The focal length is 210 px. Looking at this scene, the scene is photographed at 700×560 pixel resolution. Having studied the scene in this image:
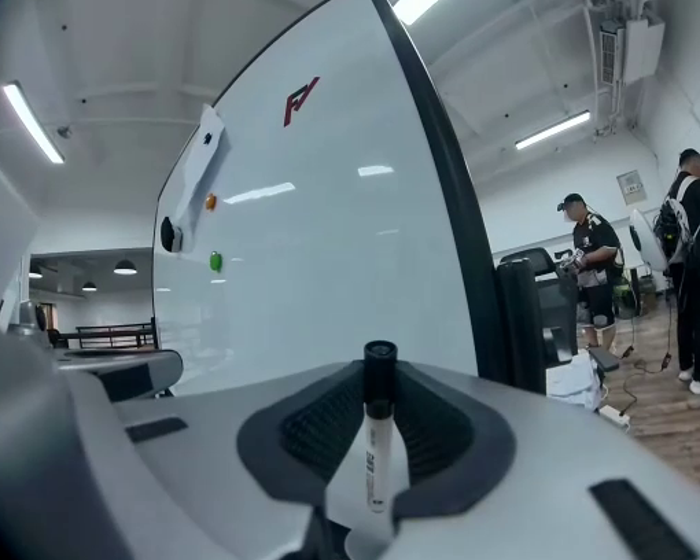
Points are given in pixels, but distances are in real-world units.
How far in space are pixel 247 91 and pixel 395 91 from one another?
376 mm

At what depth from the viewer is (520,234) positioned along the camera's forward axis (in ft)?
10.848

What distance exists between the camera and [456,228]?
0.388ft

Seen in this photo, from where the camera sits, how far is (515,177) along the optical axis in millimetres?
3222

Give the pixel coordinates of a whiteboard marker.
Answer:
(376, 456)

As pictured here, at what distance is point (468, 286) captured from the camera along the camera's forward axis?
115mm

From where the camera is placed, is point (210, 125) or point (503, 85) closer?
point (210, 125)

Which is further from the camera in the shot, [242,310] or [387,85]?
[242,310]

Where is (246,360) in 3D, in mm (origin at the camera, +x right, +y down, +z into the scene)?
(-140, 109, 265)

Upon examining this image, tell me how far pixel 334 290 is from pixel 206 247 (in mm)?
307

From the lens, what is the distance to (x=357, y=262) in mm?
162

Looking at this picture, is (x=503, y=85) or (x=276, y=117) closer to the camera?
(x=276, y=117)

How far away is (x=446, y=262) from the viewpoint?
124 millimetres

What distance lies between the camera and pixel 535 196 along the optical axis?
2956mm

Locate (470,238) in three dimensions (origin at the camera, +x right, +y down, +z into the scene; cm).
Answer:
(7.4, -2.5, 11.3)

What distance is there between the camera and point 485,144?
2.887 m

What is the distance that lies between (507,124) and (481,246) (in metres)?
4.334

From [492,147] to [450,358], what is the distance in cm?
453.0
